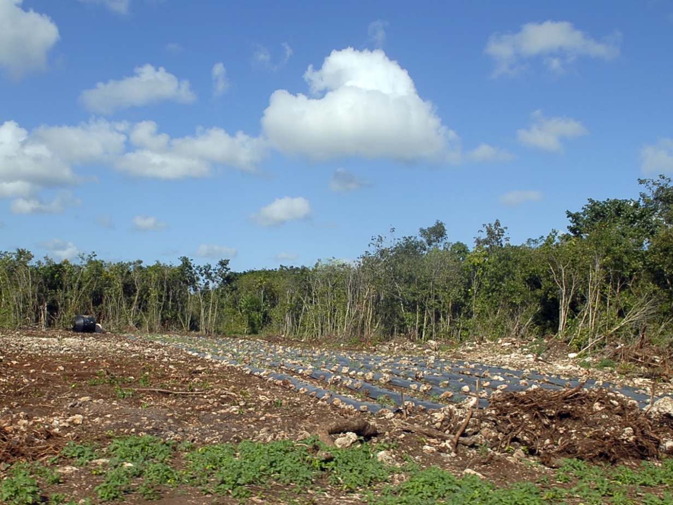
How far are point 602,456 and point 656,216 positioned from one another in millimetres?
17325

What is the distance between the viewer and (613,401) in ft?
23.2

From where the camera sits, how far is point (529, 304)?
18195 millimetres

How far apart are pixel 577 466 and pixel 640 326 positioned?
975cm

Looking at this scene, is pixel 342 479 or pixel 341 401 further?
pixel 341 401

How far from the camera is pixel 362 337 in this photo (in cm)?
2120

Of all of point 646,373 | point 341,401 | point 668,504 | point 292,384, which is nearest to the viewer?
point 668,504

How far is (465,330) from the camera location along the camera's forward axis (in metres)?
20.0

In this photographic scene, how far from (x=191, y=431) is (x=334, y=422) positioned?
1530 mm

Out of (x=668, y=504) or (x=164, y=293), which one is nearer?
(x=668, y=504)

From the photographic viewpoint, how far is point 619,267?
15526mm

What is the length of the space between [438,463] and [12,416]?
4.65 meters

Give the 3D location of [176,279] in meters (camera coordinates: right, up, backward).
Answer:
(-6.78, -1.15, -25.00)

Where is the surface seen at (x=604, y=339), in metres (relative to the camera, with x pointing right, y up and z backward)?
(6.45, -2.11, -14.61)

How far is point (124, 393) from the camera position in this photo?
8.19m

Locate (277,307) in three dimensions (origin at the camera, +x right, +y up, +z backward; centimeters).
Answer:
(-242, -227, -2443)

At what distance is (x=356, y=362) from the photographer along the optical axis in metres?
13.9

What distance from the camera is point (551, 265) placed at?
1717 cm

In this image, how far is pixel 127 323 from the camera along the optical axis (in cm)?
2418

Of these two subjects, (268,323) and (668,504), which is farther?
(268,323)

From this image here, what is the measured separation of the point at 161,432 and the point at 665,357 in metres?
10.7

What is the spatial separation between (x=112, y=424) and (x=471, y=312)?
15708mm

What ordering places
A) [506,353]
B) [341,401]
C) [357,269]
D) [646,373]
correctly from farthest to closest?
1. [357,269]
2. [506,353]
3. [646,373]
4. [341,401]
